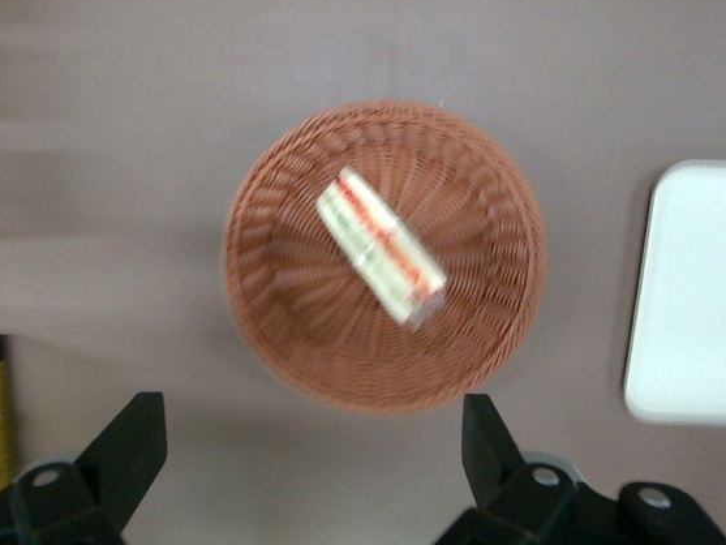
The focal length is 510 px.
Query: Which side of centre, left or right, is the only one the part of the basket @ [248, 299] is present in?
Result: left
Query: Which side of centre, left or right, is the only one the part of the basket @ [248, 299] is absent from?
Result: right
